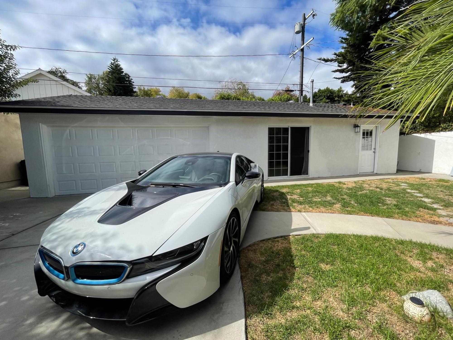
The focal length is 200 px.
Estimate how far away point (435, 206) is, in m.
4.83
